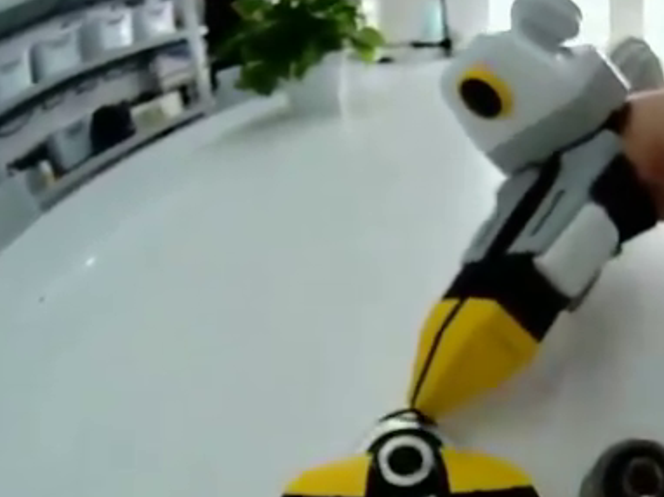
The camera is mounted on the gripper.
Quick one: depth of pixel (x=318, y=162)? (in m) It's about 0.462 m away.
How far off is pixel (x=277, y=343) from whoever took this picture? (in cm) Estimated at 20.4 cm.
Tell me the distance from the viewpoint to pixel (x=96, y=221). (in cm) The depth is 52.7 cm.
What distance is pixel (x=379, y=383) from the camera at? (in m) 0.166 m from the camera.
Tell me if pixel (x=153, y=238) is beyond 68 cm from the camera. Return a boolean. False
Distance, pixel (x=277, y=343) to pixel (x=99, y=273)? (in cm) Close to 27.2 cm.
